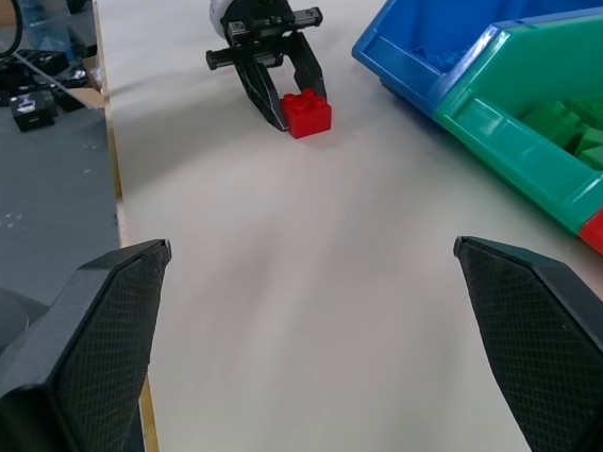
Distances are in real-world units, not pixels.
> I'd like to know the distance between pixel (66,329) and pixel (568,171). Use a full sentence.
The estimated distance from pixel (568,171) to pixel (66,329) is 23.8 cm.
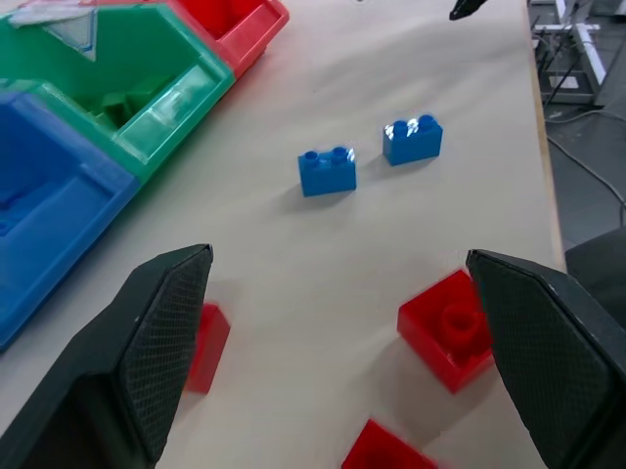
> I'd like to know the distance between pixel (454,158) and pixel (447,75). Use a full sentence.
The estimated distance from pixel (447,75) to pixel (454,158) is 10.5 cm.
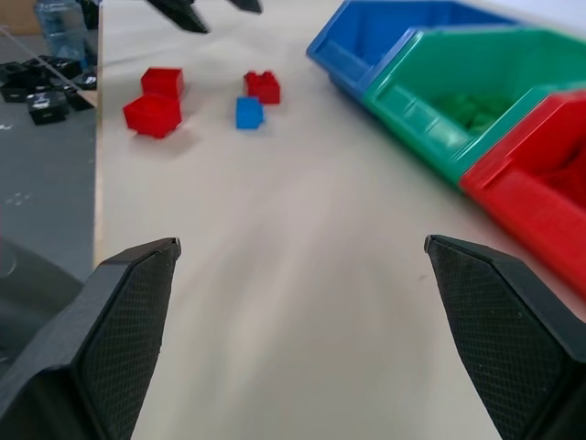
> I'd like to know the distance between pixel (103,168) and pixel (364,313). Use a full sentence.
The estimated distance from pixel (364,313) to pixel (103,168) is 20.3 cm.
